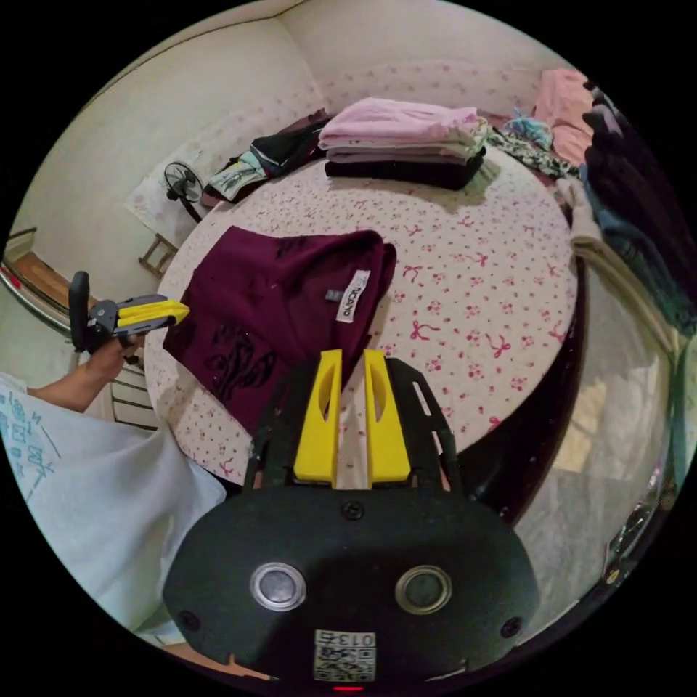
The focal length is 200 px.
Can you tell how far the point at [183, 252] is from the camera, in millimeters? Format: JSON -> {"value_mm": 667}
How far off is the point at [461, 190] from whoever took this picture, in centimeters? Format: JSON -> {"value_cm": 31}
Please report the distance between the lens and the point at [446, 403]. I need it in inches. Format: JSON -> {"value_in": 8}
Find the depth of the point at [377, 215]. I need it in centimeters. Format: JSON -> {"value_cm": 34}
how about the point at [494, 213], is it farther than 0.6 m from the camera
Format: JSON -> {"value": false}
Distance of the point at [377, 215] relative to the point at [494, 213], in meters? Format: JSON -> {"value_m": 0.23}
